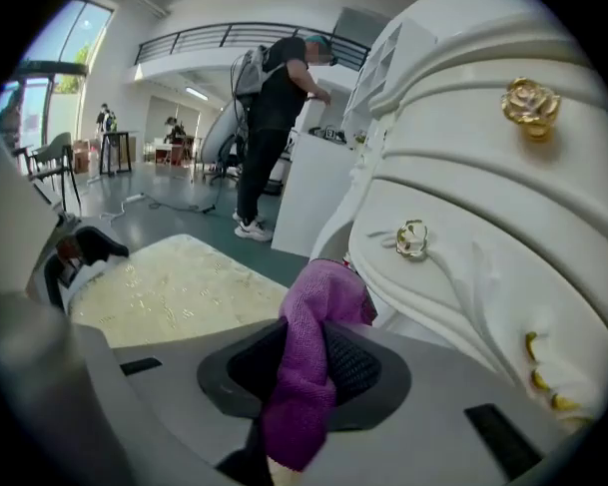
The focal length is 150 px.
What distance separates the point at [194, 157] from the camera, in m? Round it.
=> 2.74m
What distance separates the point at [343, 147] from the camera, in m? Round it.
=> 0.71m
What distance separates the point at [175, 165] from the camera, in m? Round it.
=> 2.65m
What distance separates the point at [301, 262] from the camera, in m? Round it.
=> 1.01m
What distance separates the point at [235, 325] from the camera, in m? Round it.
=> 0.14m
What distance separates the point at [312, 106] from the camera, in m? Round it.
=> 2.90m
